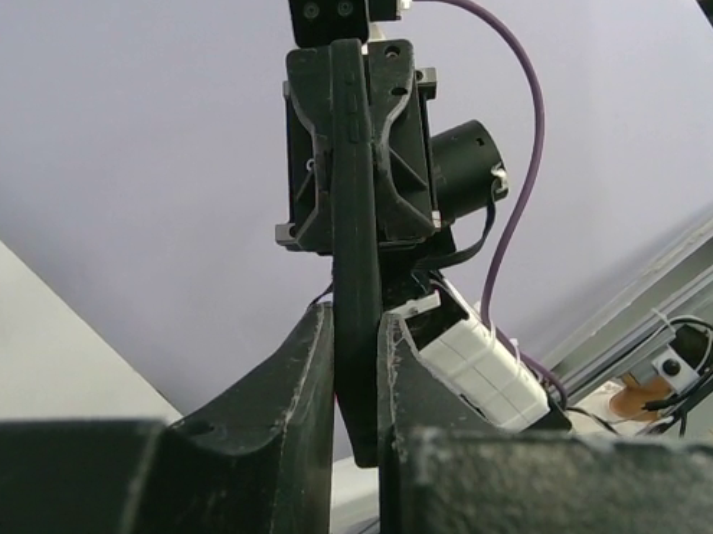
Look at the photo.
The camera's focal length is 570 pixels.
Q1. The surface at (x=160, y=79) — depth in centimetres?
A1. approximately 74.9 cm

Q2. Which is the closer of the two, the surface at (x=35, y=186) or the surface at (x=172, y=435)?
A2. the surface at (x=172, y=435)

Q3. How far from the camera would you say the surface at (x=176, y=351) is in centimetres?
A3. approximately 84.9 cm

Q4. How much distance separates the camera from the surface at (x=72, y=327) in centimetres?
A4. approximately 74.5 cm

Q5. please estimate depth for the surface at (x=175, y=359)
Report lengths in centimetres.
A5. approximately 85.2 cm

